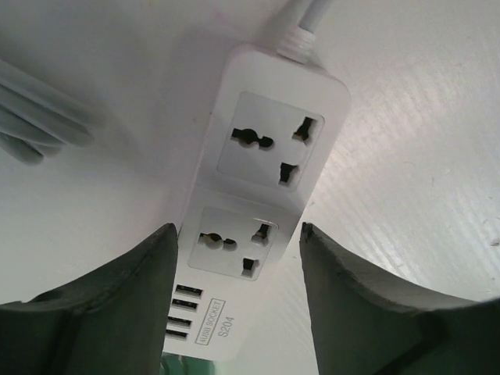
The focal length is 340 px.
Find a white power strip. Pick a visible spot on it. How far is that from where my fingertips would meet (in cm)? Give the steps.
Where the fingertips would meet: pixel (238, 228), depth: about 14.9 cm
White power strip: pixel (278, 115), depth: about 12.3 cm
Forward = object depth - fingertip depth = 12.3 - 14.9 = -2.6 cm
Right of the fingertips: about 1.5 cm
Down from the fingertips: about -4.5 cm
Straight-line distance = sqrt(forward^2 + right^2 + down^2) = sqrt((-2.6)^2 + 1.5^2 + (-4.5)^2) = 5.4 cm
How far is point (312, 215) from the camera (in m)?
0.18
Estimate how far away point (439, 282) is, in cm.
20.5
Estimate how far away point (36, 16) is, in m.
0.13
